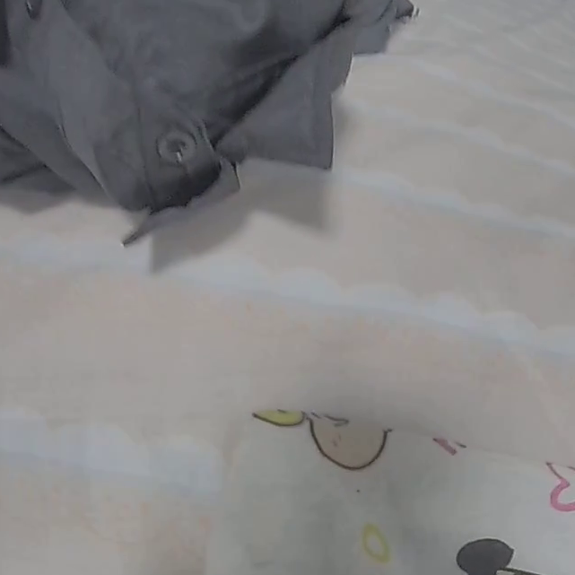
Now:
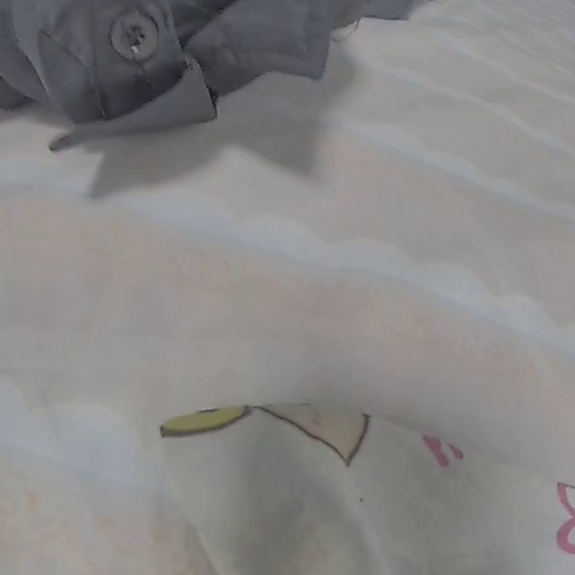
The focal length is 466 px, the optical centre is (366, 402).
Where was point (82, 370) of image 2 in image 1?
[172, 411]
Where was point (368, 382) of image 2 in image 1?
[388, 397]
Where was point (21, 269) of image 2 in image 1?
[107, 337]
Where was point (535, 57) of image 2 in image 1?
[508, 68]
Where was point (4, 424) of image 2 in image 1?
[119, 459]
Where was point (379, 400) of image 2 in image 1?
[397, 412]
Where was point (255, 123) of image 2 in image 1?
[271, 185]
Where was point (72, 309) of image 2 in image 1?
[155, 365]
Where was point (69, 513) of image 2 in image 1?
[181, 518]
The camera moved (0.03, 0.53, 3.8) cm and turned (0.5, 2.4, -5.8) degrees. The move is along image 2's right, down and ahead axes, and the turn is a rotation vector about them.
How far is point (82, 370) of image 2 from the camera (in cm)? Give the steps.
In image 1: (172, 411)
Lens distortion: too large to triangulate
Depth by eye ≈ 10.0 cm
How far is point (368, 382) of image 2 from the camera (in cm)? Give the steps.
In image 1: (388, 397)
Lens distortion: small
Without the rotation = (388, 397) rotated by (-0.5, -2.4, 5.8) degrees = (369, 402)
Shift in y = 402 − 382 = 20 px
Pixels from centre = 402 − 402 = 0 px
Depth = (focal length × move down − pixels from centre × move ahead) / shift = (466 × 0.53 − 0 × 3.8) / 20 = (246.98 − 0) / 20 = 246.98 / 20 = 12.3 cm
